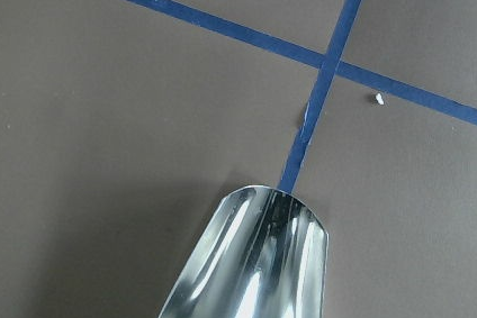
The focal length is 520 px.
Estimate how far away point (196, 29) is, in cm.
34.4
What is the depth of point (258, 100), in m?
0.342
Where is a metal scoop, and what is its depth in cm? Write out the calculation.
Position in the image: (239, 316)
Endpoints: (177, 279), (322, 292)
Apparent size = sqrt((322 - 177)**2 + (292 - 279)**2) = 146 px
Real size ~ 9.1 cm
Depth = focal length * real size / apparent size = 520 * 9.1 / 146 = 32.4 cm
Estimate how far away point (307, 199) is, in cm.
34.0
